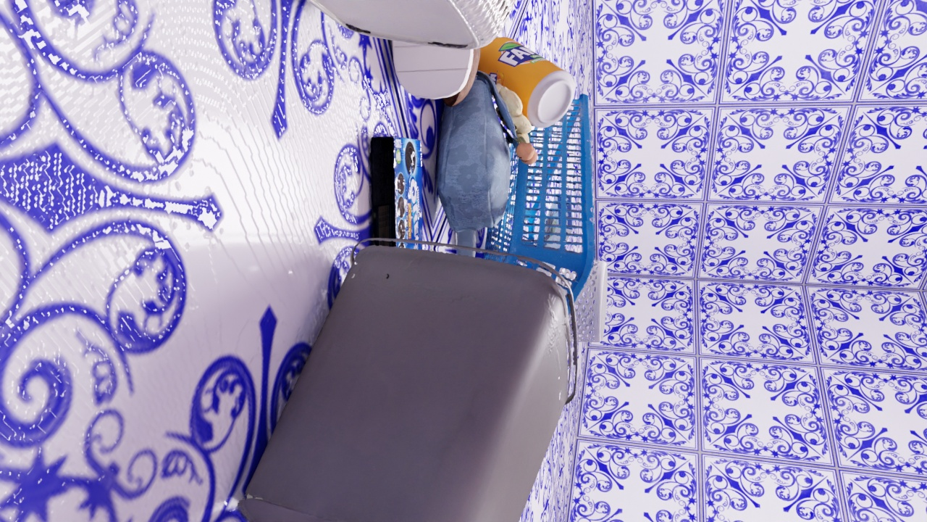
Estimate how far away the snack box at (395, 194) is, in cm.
64.6
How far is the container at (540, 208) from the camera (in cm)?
91.2
